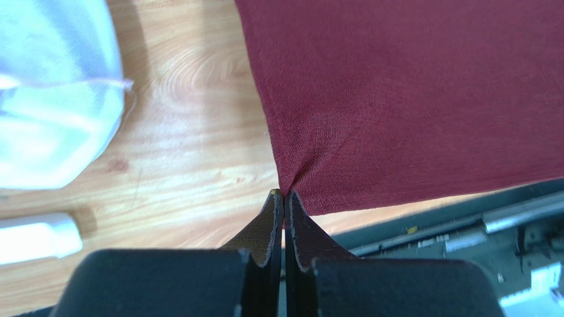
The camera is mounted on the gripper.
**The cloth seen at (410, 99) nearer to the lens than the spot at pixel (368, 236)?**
yes

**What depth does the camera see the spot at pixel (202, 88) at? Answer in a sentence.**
The range from the camera to the spot at pixel (202, 88) is 23.7 centimetres.

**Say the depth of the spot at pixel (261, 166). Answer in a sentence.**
Looking through the camera, the spot at pixel (261, 166) is about 26.4 centimetres away.

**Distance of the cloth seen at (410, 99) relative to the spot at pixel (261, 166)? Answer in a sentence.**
The spot at pixel (261, 166) and the cloth seen at (410, 99) sit about 14.3 centimetres from each other.

